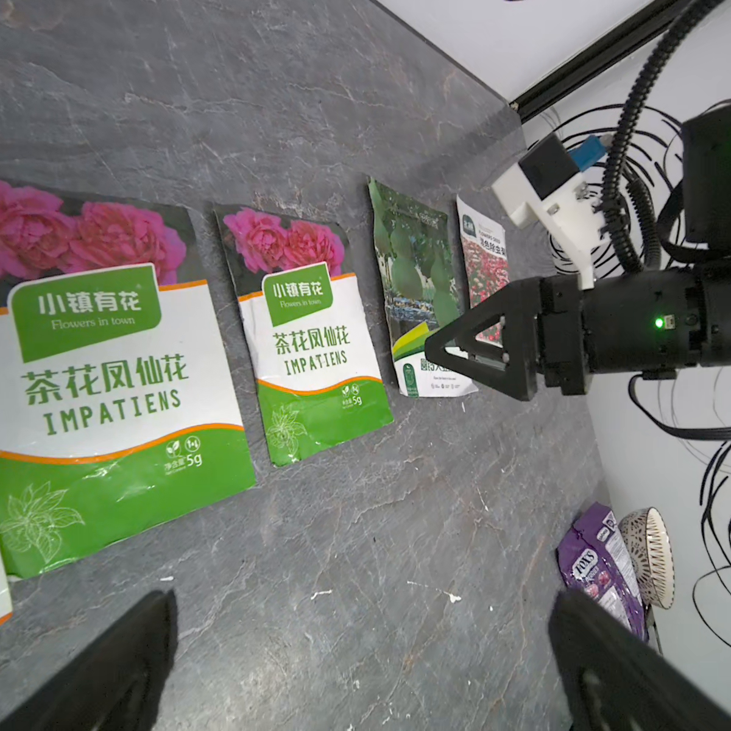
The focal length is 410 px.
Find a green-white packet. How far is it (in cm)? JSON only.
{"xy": [311, 348], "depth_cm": 26.5}
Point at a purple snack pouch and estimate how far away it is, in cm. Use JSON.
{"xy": [595, 565], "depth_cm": 47.1}
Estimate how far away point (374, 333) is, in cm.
31.7
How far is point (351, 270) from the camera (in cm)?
30.5
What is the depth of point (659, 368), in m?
0.242
